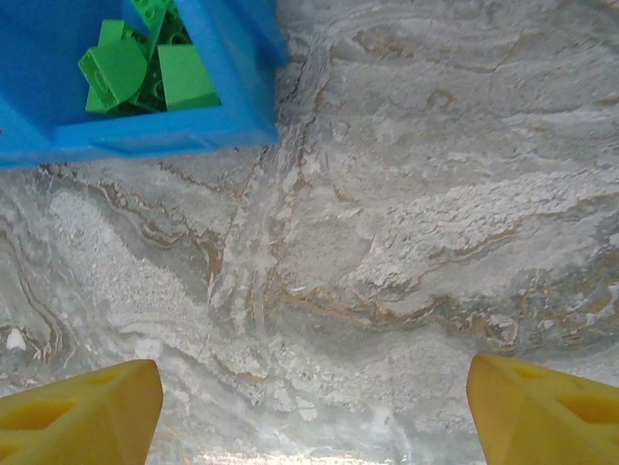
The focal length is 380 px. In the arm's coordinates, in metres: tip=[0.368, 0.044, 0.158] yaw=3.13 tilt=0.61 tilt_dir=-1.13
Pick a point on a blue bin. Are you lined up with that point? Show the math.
Blue bin: pixel (45, 36)
Spot straight below the gripper: (382, 313)
Gap right in the picture: about -0.189 m
Gap up in the picture: about 0.171 m
Picture right, in the arm's axes = (cos(yaw), sin(yaw)) = (cos(3.13), sin(3.13)) = (-1.000, 0.012)
Picture up, in the arm's axes = (-sin(yaw), cos(yaw)) = (-0.012, -1.000)
Move = gap right * picture right + gap up * picture up = -0.189 * (-1.000, 0.012) + 0.171 * (-0.012, -1.000) = (0.187, -0.173) m
Target = tip + move = (0.368, 0.044) + (0.187, -0.173) = (0.555, -0.129) m
Distance to move = sqrt(0.187^2 + (-0.173)^2) = 0.255 m
Lined up (within 0.02 m)? 0.255 >= 0.02, so no
